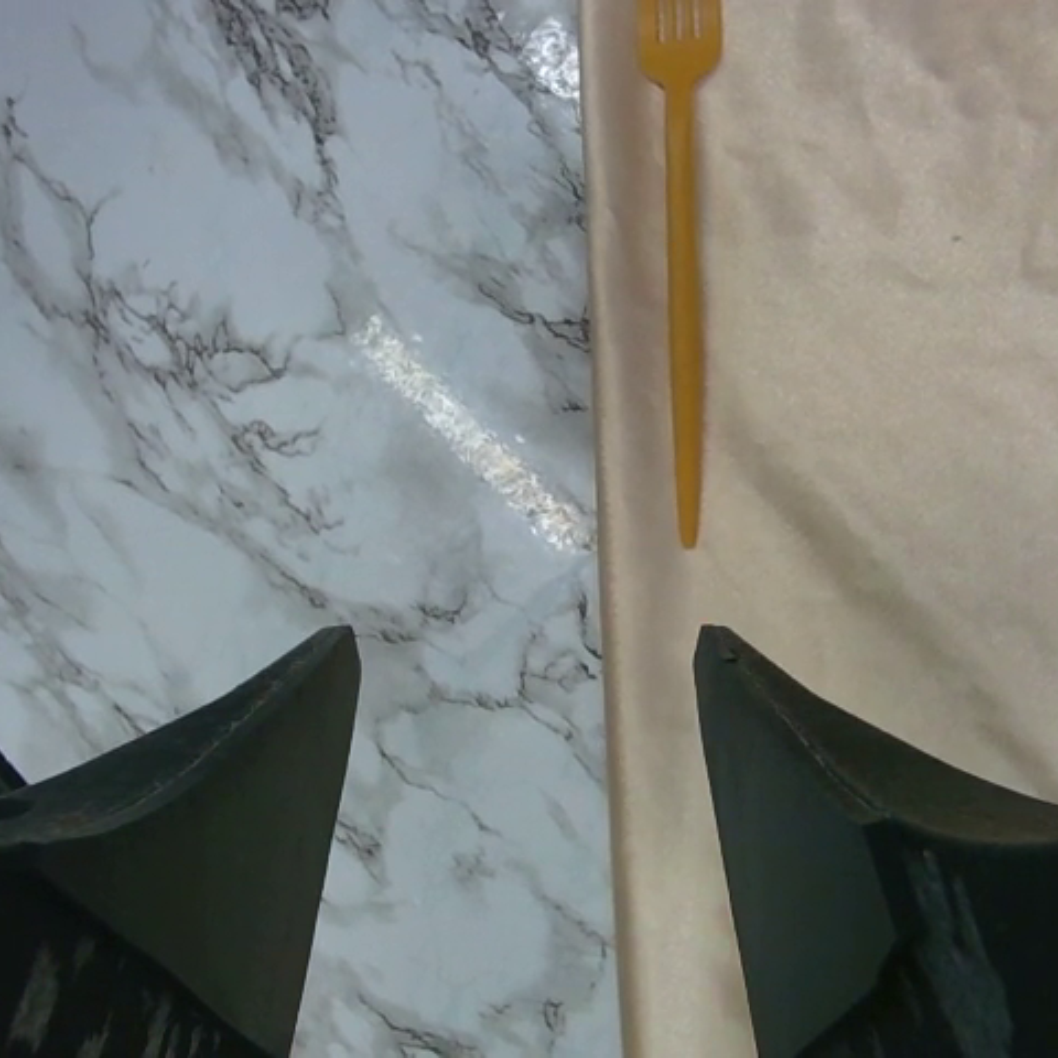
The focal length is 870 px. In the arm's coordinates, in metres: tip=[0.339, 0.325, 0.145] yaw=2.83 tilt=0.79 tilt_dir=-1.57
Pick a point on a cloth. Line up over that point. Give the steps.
Cloth: pixel (981, 208)
Where the gripper would land: (657, 546)
Offset right in the picture ≈ 0.087 m
Offset up in the picture ≈ 0.092 m
Picture right, in the arm's axes = (cos(yaw), sin(yaw)) = (cos(2.83), sin(2.83)) = (-0.952, 0.307)
Picture up, in the arm's axes = (-sin(yaw), cos(yaw)) = (-0.307, -0.952)
Move = offset right × picture right + offset up × picture up = 0.087 × (-0.952, 0.307) + 0.092 × (-0.307, -0.952) = (-0.111, -0.061) m
Target = tip + move = (0.339, 0.325) + (-0.111, -0.061) = (0.228, 0.264) m
Length of the move = √((-0.111)² + (-0.061)²) = 0.127 m
Lined up already (within 0.02 m)? 0.127 ≥ 0.02, so no
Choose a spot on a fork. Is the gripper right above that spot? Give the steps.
Fork: pixel (677, 31)
Where the gripper would land: (657, 546)
Offset right in the picture ≈ 0.007 m
Offset up in the picture ≈ 0.145 m
Picture right, in the arm's axes = (cos(yaw), sin(yaw)) = (cos(2.83), sin(2.83)) = (-0.952, 0.307)
Picture up, in the arm's axes = (-sin(yaw), cos(yaw)) = (-0.307, -0.952)
Move = offset right × picture right + offset up × picture up = 0.007 × (-0.952, 0.307) + 0.145 × (-0.307, -0.952) = (-0.051, -0.136) m
Target = tip + move = (0.339, 0.325) + (-0.051, -0.136) = (0.288, 0.189) m
Length of the move = √((-0.051)² + (-0.136)²) = 0.145 m
Lined up (within 0.02 m)? 0.145 ≥ 0.02, so no
